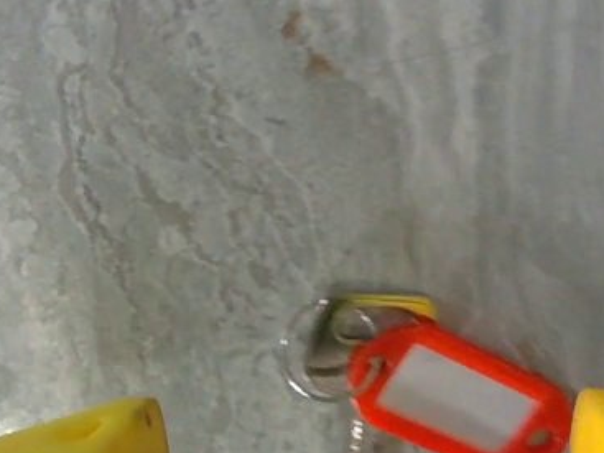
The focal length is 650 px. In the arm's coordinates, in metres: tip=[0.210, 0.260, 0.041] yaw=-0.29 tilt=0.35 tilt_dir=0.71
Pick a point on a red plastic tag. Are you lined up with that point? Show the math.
Red plastic tag: at (443, 394)
Going straight down, the gripper lands at: (342, 355)
Gap right in the image ≈ 0.020 m
Gap up in the image ≈ -0.010 m
Image right, in the arm's axes = (cos(yaw), sin(yaw)) = (cos(-0.29), sin(-0.29)) = (0.958, -0.286)
Image up, in the arm's axes = (-sin(yaw), cos(yaw)) = (0.286, 0.958)
Move = gap right * image right + gap up * image up = 0.020 * (0.958, -0.286) + (-0.010) * (0.286, 0.958) = (0.016, -0.015) m
Target = tip + move = (0.210, 0.260) + (0.016, -0.015) = (0.226, 0.245) m
Distance to move = sqrt(0.016^2 + (-0.015)^2) = 0.022 m
Lined up (within 0.02 m)? 0.022 >= 0.02, so no
